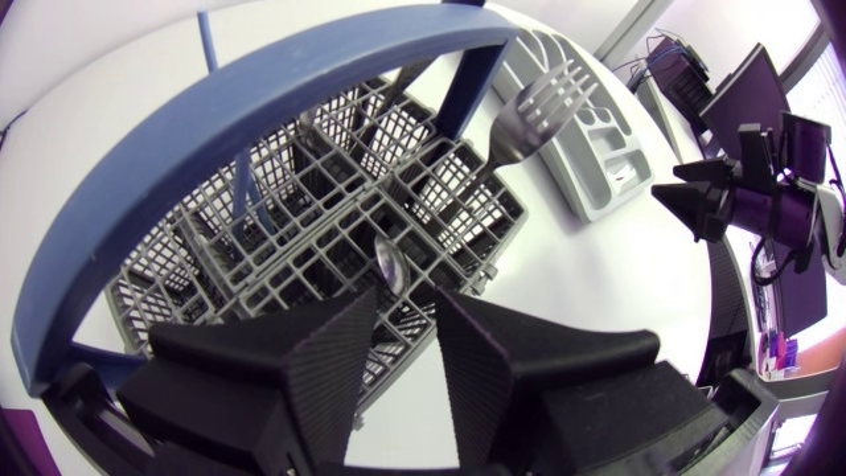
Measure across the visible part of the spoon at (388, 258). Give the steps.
Actual size ≈ 2.8 cm
Edges: (377, 235), (404, 289)
Size in the image = √((404 − 377)² + (289 − 235)²) = 60 px
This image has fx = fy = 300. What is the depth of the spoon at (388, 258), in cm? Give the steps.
Depth = focal length × actual size / size in the image = 300 × 2.8 / 60 = 14.0 cm
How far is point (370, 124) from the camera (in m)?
0.176
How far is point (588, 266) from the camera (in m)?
0.327
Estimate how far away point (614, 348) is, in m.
0.038
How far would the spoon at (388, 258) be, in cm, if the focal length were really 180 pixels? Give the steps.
Depth = focal length × actual size / size in the image = 180 × 2.8 / 60 = 8.4 cm
